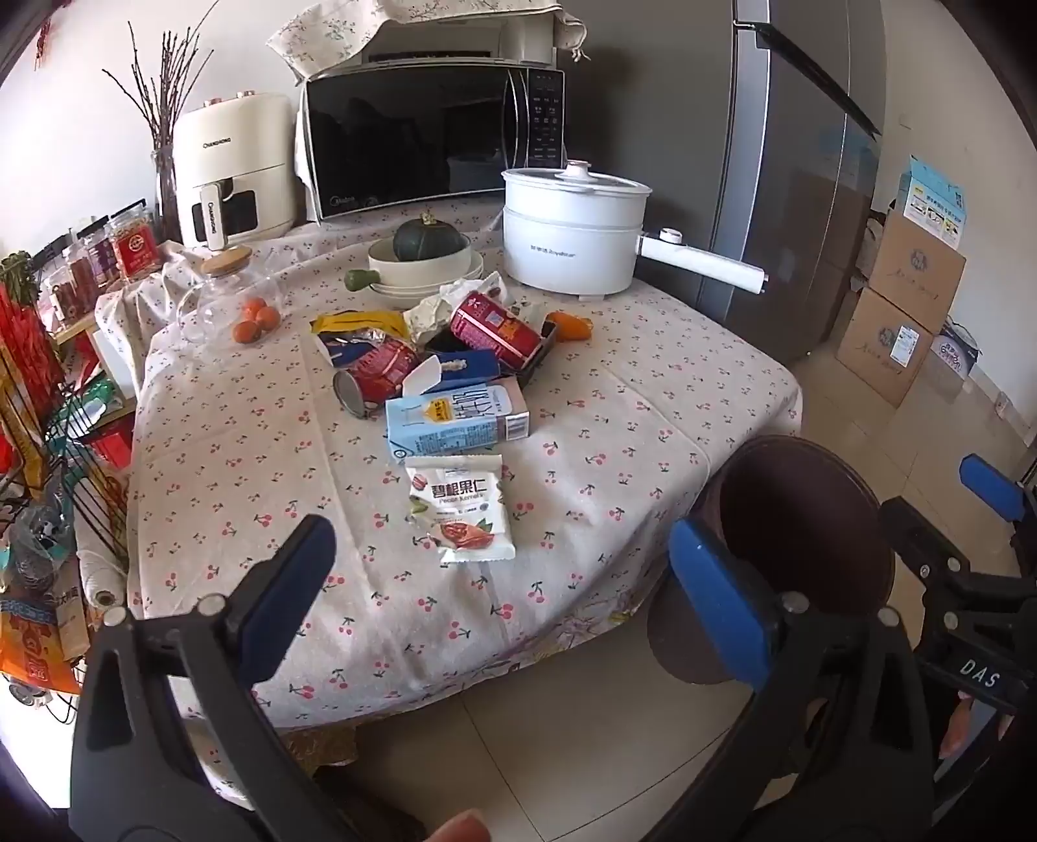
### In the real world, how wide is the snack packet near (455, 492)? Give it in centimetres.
Roughly 7.1 cm.

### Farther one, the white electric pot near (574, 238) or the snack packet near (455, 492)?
The white electric pot is farther.

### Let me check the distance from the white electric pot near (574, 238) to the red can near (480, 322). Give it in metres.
I'd say 0.241 m.

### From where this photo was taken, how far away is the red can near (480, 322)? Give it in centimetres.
Roughly 36.8 cm.

